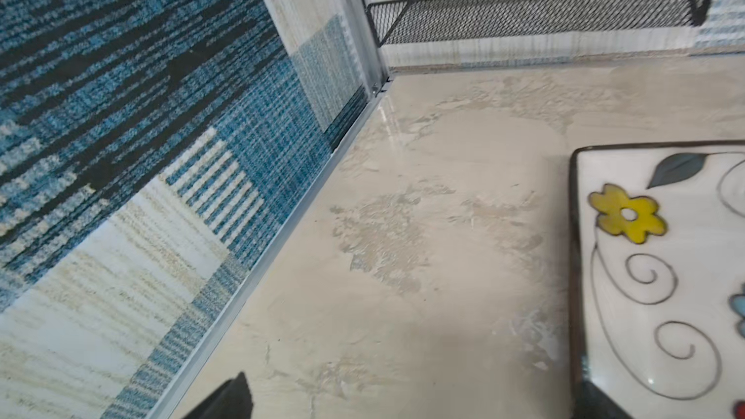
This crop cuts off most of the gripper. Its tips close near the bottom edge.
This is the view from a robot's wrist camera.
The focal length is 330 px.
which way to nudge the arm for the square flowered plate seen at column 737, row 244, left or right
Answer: right
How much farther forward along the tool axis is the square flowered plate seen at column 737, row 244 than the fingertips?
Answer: 0.110 m
